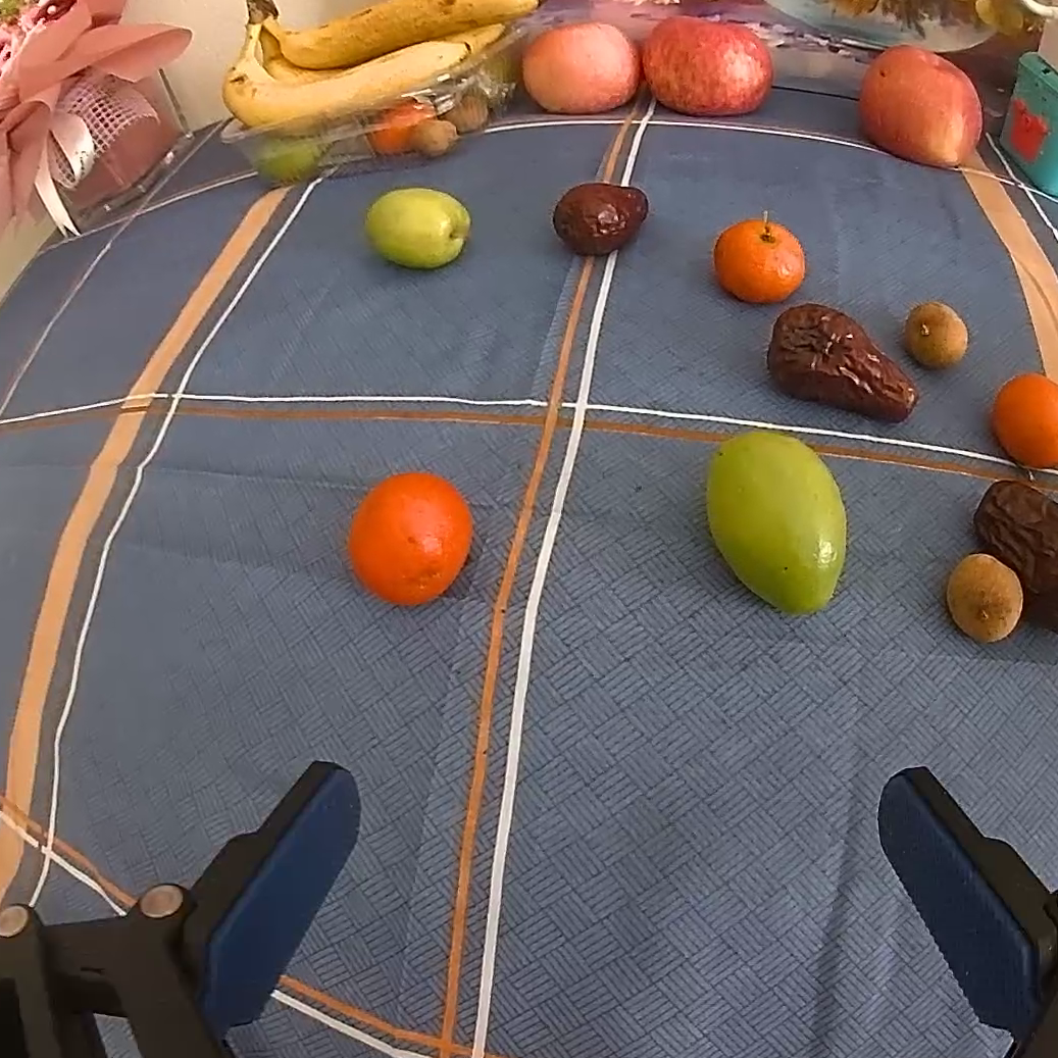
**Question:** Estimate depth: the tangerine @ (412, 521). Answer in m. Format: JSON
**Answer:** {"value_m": 0.168}

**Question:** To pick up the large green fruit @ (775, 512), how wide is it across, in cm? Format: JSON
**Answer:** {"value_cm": 3.8}

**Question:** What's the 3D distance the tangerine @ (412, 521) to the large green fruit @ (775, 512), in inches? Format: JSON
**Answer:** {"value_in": 3.9}

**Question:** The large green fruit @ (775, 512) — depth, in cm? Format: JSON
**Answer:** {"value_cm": 16.3}

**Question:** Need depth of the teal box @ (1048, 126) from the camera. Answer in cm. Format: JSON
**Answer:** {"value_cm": 23.4}

